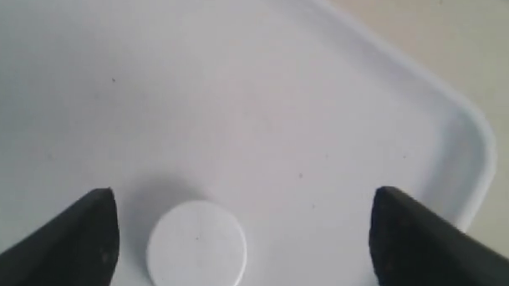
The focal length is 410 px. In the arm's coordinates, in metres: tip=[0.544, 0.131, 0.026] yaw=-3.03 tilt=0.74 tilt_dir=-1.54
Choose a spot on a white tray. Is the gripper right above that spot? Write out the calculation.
White tray: at (226, 44)
Spot straight below the gripper: (226, 236)
Offset right in the image ~ -0.002 m
Offset up in the image ~ 0.106 m
Image right, in the arm's axes = (cos(yaw), sin(yaw)) = (cos(-3.03), sin(-3.03)) = (-0.994, -0.111)
Image up, in the arm's axes = (-sin(yaw), cos(yaw)) = (0.111, -0.994)
Move = offset right * image right + offset up * image up = -0.002 * (-0.994, -0.111) + 0.106 * (0.111, -0.994) = (0.014, -0.105) m
Target = tip + move = (0.544, 0.131) + (0.014, -0.105) = (0.558, 0.026) m
Length of the move = sqrt(0.014**2 + (-0.105)**2) = 0.106 m
Lined up (within 0.02 m)? 0.106 >= 0.02, so no
